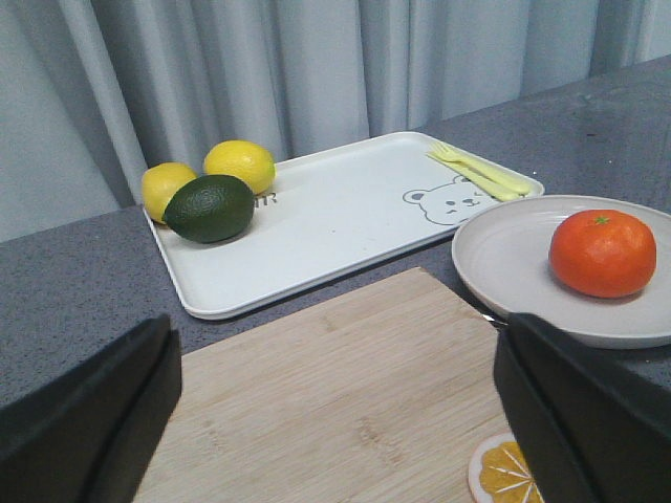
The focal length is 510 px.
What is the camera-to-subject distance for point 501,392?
0.348 feet

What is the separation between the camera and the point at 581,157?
24.56 inches

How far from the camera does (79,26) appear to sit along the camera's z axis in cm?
52.4

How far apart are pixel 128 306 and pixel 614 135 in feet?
2.032

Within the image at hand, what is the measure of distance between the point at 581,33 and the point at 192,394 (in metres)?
0.890

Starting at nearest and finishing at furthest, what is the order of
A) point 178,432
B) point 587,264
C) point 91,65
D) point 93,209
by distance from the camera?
1. point 178,432
2. point 587,264
3. point 91,65
4. point 93,209

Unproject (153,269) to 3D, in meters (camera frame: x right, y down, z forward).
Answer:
(-0.171, 0.039, 0.484)

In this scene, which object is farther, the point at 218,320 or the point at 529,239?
the point at 529,239

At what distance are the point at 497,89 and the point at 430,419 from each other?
69.2 centimetres

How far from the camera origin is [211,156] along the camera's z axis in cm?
58.2

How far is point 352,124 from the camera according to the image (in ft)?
2.399

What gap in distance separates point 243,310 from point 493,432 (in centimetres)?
20.7

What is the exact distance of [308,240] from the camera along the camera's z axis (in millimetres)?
501

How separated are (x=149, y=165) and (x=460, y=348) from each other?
0.464 meters

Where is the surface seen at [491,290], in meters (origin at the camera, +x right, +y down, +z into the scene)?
(0.122, 0.049, 0.406)

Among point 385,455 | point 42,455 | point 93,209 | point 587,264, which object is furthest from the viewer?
point 93,209

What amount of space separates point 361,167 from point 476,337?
350 millimetres

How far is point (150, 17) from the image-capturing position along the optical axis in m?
0.562

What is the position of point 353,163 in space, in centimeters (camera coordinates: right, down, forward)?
(2.3, -8.3, 66.6)

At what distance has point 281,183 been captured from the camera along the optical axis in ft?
2.064

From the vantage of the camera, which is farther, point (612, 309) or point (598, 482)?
point (612, 309)

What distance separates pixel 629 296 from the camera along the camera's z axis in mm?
389

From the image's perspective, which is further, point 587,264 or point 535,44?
point 535,44
